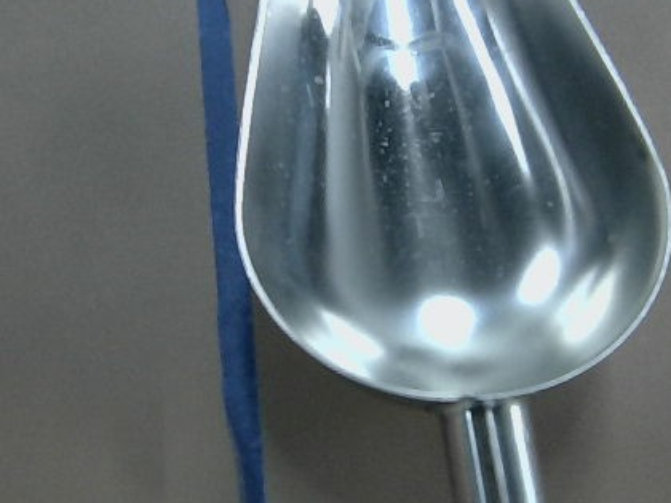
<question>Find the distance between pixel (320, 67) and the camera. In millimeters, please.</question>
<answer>214mm</answer>
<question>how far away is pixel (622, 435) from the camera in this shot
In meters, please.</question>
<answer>0.200m</answer>
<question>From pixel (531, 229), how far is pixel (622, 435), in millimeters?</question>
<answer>61mm</answer>
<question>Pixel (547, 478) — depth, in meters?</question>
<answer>0.197m</answer>
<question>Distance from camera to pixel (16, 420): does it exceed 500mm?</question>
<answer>No</answer>
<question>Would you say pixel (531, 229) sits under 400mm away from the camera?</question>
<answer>Yes</answer>
